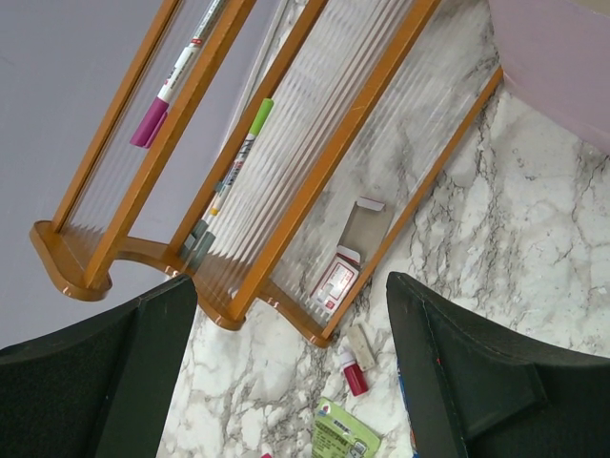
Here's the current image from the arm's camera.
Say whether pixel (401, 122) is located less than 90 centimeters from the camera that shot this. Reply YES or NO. YES.
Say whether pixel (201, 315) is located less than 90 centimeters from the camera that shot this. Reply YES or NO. YES.
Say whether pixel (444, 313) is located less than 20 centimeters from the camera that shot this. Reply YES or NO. YES.
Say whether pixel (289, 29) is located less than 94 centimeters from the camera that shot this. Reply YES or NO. YES.
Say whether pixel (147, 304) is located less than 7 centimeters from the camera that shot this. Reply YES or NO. NO.
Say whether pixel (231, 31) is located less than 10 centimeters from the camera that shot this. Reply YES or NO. NO.
